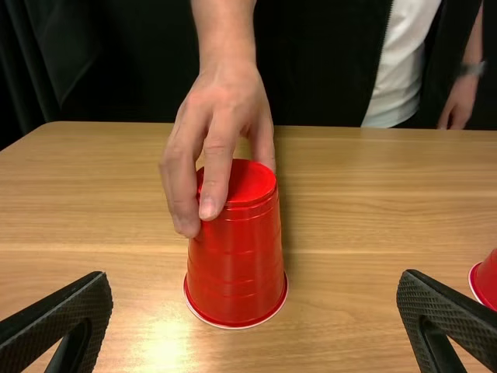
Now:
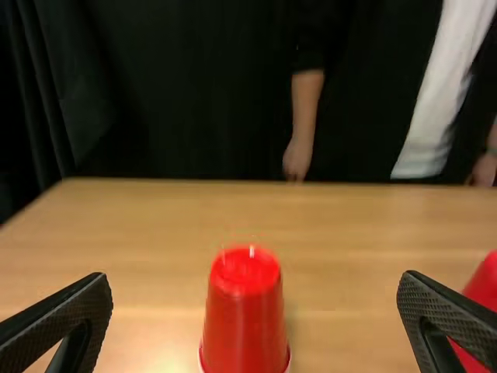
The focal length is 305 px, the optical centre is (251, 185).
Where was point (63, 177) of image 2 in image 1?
[46, 122]
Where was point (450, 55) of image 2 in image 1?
out of view
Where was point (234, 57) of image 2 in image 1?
out of view
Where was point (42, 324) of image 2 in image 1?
on the gripper
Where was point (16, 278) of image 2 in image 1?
out of view
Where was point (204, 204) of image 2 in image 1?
hidden
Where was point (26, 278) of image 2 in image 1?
[0, 217]
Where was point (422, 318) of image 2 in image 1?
on the gripper
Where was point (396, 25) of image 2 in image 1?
out of view
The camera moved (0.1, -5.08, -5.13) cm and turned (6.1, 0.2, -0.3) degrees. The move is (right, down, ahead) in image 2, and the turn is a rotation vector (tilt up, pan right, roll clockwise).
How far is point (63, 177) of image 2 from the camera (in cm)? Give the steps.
Match in image 1: (46, 122)
Lens distortion: small
Without the rotation = (46, 122) rotated by (-6.1, -0.2, 0.3) degrees = (48, 154)
Parallax in y = 154 − 177 = -23 px
Pixels from centre = 154 − 185 = -31 px
Depth = (focal length × move down − pixels from centre × move ahead) / parallax = (305 × (-5.08) − (-31) × (-5.13)) / (-23) = (-1549.4 − 159.03) / (-23) = -1708.43 / (-23) = 74.3 cm
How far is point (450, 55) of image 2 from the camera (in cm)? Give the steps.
Match in image 1: out of view, so can't triangulate
Depth ≈ 61.0 cm
